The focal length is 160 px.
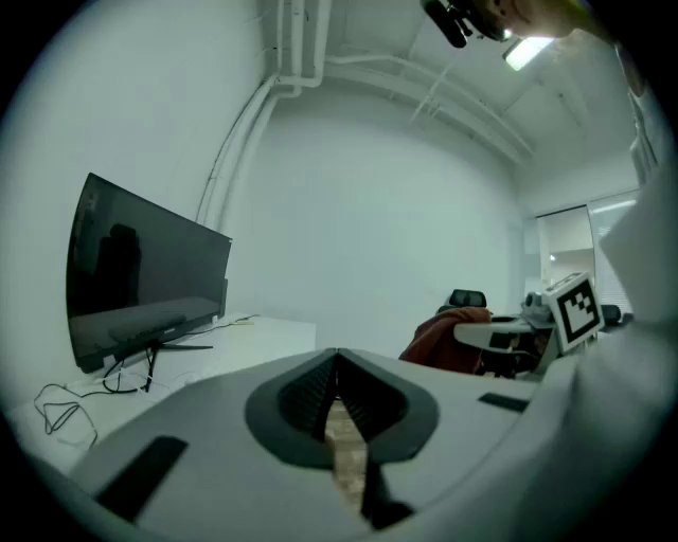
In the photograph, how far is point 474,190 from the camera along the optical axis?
4.680 ft

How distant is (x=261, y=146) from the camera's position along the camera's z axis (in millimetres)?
1097

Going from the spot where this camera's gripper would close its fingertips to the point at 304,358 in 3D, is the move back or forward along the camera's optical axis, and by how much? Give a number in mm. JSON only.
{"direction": "back", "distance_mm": 20}

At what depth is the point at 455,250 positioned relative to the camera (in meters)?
1.350

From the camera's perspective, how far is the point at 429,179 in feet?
4.341

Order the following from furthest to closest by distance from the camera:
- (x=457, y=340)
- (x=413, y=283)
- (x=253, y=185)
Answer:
(x=413, y=283) → (x=253, y=185) → (x=457, y=340)

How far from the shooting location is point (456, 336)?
187 millimetres

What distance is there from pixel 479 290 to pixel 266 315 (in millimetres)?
2078

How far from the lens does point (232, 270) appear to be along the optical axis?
1.023 m

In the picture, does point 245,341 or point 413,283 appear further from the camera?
point 413,283

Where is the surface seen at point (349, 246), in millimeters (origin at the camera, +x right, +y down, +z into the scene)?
(84, -190, 1174)

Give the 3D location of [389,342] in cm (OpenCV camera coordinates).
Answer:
(42.7, 58.9, 122.9)

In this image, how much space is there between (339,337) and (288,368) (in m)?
1.166

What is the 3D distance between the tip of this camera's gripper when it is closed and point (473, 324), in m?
0.183

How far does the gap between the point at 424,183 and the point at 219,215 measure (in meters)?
1.718

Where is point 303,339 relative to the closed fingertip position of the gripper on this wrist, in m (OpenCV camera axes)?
(-0.190, 0.307, 0.692)

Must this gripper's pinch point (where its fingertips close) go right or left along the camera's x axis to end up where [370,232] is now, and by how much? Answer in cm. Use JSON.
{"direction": "right", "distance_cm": 24.4}

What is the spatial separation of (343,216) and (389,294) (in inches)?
27.80

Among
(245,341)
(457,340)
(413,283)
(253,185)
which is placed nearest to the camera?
(457,340)

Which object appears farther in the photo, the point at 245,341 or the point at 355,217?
the point at 355,217

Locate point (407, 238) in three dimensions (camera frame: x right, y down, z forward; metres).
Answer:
(0.582, -0.277, 1.262)

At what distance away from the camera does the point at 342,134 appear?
3.930 ft

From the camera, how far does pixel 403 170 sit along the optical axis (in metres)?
1.276

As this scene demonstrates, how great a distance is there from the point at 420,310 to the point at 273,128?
2.115 m

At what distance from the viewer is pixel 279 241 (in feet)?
3.576

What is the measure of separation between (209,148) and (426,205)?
1.674m

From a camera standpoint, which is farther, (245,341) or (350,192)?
(350,192)
